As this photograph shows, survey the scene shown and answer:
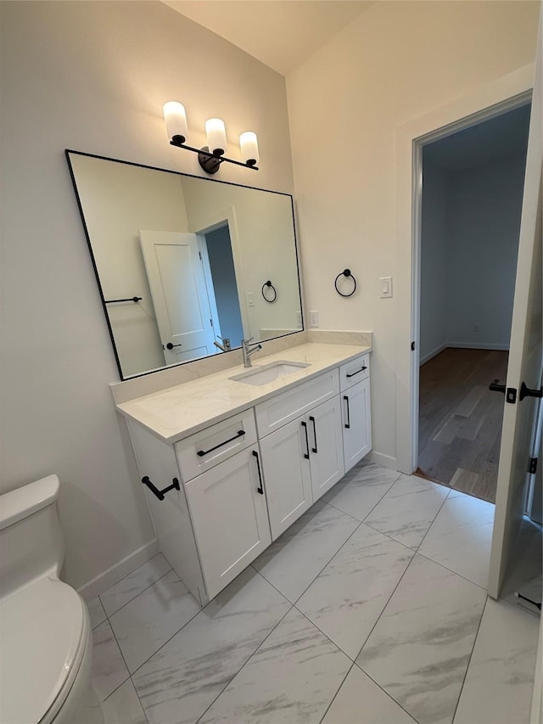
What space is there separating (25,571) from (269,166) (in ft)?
7.73

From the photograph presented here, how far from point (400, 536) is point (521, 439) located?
792 millimetres

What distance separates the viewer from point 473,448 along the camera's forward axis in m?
2.21

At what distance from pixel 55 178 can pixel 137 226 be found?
34 centimetres

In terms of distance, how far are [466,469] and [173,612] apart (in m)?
1.91

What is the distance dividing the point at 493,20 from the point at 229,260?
5.07ft

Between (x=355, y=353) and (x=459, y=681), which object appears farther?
(x=355, y=353)

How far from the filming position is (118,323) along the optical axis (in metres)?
1.38

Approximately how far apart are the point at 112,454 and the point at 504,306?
17.6 ft

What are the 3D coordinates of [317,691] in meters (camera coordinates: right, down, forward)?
(0.16, 1.11, 1.00)

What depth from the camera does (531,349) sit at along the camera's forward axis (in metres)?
1.06

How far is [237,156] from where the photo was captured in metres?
1.79

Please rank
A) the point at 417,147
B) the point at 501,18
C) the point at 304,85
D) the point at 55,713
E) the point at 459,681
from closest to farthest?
the point at 55,713
the point at 459,681
the point at 501,18
the point at 417,147
the point at 304,85

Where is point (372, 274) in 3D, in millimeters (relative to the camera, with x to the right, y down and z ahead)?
(627, -545, 1858)

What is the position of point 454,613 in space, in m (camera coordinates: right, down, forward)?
(0.72, 0.99, 1.18)

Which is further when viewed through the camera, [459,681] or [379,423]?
[379,423]

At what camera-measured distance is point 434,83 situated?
4.73 feet

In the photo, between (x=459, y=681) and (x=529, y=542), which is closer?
(x=459, y=681)

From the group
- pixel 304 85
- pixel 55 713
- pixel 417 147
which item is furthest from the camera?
pixel 304 85

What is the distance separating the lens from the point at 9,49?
41.5 inches

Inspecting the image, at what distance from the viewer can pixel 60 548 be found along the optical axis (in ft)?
3.76

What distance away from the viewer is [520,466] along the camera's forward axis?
1.23 meters

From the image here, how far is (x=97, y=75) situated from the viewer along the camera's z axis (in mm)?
1242
